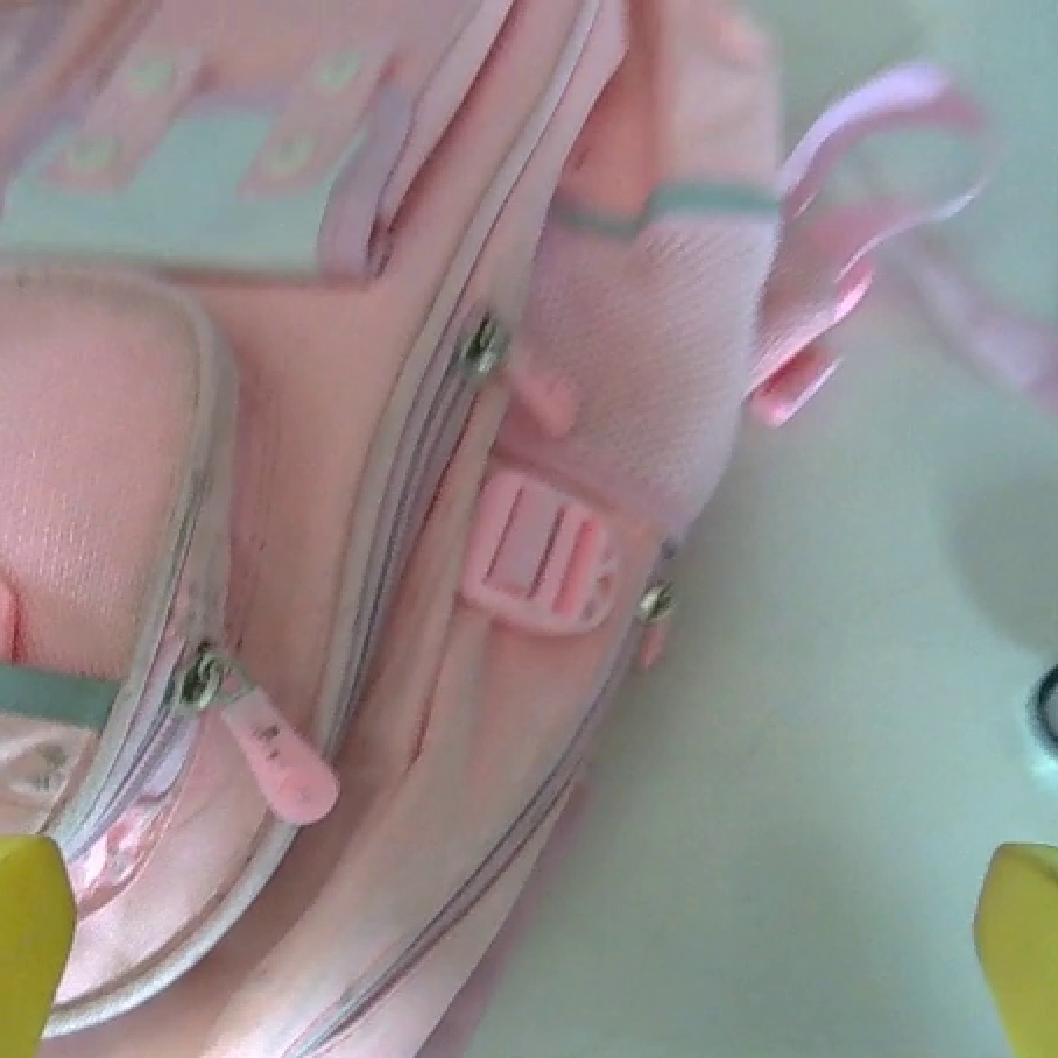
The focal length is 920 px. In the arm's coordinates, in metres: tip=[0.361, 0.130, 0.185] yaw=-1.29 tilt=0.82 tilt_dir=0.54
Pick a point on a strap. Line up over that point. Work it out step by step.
Strap: at (868, 257)
Spot straight below the gripper: (689, 868)
Gap right in the picture ≈ 0.068 m
Gap up in the picture ≈ 0.192 m
Picture right, in the arm's axes = (cos(yaw), sin(yaw)) = (cos(-1.29), sin(-1.29)) = (0.277, -0.961)
Picture up, in the arm's axes = (-sin(yaw), cos(yaw)) = (0.961, 0.277)
Move = gap right * picture right + gap up * picture up = 0.068 * (0.277, -0.961) + 0.192 * (0.961, 0.277) = (0.203, -0.012) m
New position = tip + move = (0.361, 0.130) + (0.203, -0.012) = (0.564, 0.118) m
Distance to move = sqrt(0.203^2 + (-0.012)^2) = 0.203 m
Lined up before moving (within 0.02 m)? 0.203 >= 0.02, so no
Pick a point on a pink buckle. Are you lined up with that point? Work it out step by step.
Pink buckle: at (546, 551)
Spot straight below the gripper: (689, 868)
Gap right in the picture ≈ -0.022 m
Gap up in the picture ≈ 0.071 m
Picture right, in the arm's axes = (cos(yaw), sin(yaw)) = (cos(-1.29), sin(-1.29)) = (0.277, -0.961)
Picture up, in the arm's axes = (-sin(yaw), cos(yaw)) = (0.961, 0.277)
Move = gap right * picture right + gap up * picture up = -0.022 * (0.277, -0.961) + 0.071 * (0.961, 0.277) = (0.062, 0.041) m
New position = tip + move = (0.361, 0.130) + (0.062, 0.041) = (0.423, 0.171) m
Distance to move = sqrt(0.062^2 + 0.041^2) = 0.074 m
Lined up (within 0.02 m)? 0.074 >= 0.02, so no
